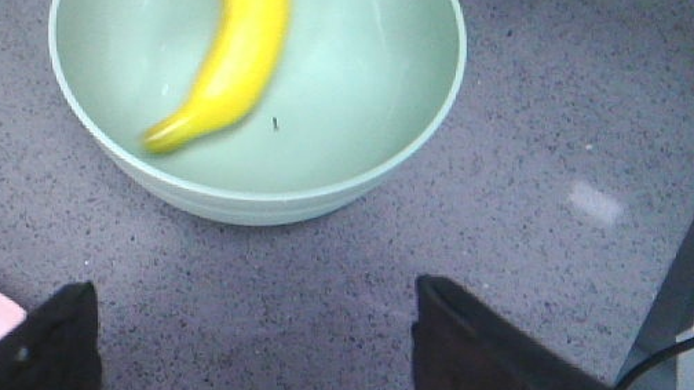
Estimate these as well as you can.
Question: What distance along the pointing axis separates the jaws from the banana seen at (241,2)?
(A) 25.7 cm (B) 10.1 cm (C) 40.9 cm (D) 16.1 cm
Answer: A

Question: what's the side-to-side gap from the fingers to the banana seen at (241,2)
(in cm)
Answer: left by 0.3 cm

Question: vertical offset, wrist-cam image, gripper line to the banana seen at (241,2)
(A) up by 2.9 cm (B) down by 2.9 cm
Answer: A

